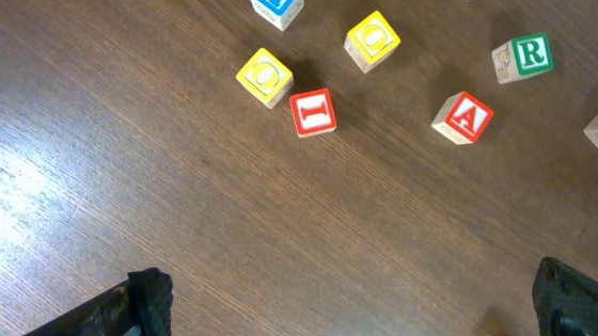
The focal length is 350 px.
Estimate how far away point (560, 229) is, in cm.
30.6
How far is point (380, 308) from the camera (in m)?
0.293
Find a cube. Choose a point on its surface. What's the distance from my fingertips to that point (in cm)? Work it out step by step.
Where the fingertips would meet: pixel (339, 286), depth ≈ 9.5 cm
Cube: pixel (371, 44), depth ≈ 26.1 cm
Forward = object depth - fingertip depth = 26.1 - 9.5 = 16.6 cm
Right of the fingertips ≈ 2.2 cm
Down from the fingertips ≈ -12.4 cm
Total distance = sqrt(forward^2 + right^2 + down^2) = sqrt(16.6^2 + 2.2^2 + (-12.4)^2) = 20.8 cm
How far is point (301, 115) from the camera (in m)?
0.257
